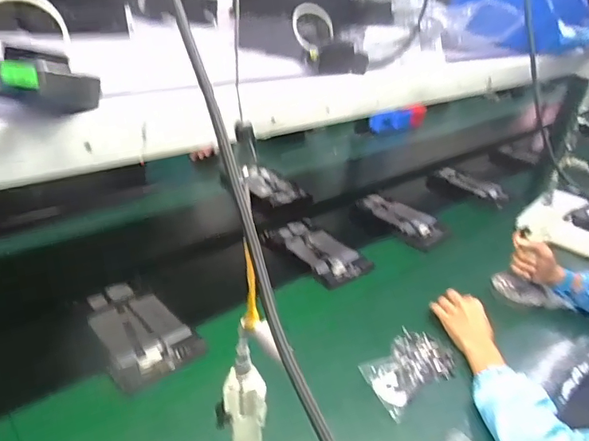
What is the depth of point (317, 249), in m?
1.069
